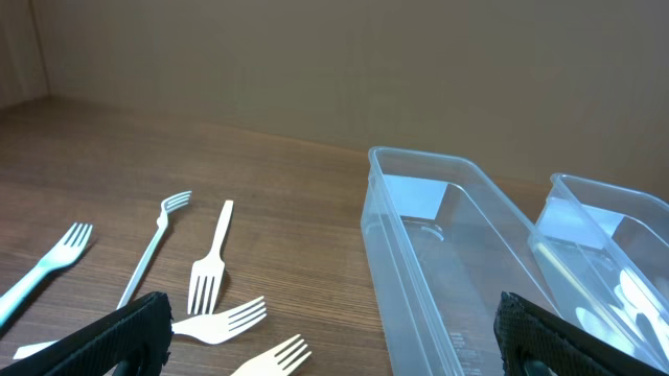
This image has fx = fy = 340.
(1) If a plate must go to the left of both the pale utensil at (207, 266) and the long fork at (68, 249) in the image, which one must it go beside, the long fork at (68, 249) or the pale utensil at (207, 266)?
Solution: the long fork
(2) Suppose the long fork at (68, 249) and the pale utensil at (207, 266) switched positions. On which side of the pale utensil at (207, 266) would the long fork at (68, 249) then be, left or right?
Solution: right
